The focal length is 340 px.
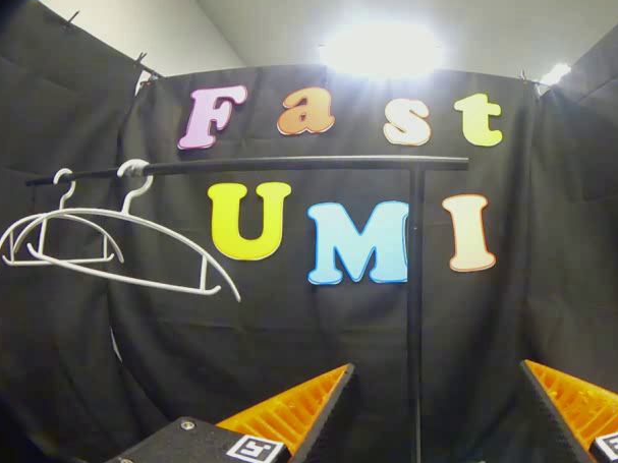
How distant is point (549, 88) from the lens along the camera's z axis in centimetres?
86.4

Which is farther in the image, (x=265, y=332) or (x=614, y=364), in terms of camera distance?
(x=265, y=332)

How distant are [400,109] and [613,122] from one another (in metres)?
0.768

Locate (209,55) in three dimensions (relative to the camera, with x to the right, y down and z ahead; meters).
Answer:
(-1.141, -1.804, 2.647)

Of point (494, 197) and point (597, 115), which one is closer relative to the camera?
point (597, 115)

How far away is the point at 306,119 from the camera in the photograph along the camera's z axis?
119.4 cm

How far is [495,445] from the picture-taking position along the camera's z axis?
35.43 inches

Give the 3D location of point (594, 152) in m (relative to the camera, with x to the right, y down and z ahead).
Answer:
(0.739, -0.250, 0.599)

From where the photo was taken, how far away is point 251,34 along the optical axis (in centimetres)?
269.0

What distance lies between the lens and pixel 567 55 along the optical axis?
207.8 cm

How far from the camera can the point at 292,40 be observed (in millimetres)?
2786

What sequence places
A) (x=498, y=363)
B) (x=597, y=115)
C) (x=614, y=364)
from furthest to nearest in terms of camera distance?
(x=498, y=363) > (x=597, y=115) > (x=614, y=364)

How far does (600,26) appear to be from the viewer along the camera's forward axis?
1.470m

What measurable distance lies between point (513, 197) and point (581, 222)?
298 mm

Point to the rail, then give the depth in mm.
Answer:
(291, 165), 373 mm

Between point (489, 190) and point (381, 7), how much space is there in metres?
2.329

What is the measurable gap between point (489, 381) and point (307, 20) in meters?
3.257

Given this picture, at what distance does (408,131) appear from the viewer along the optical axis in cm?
109.4
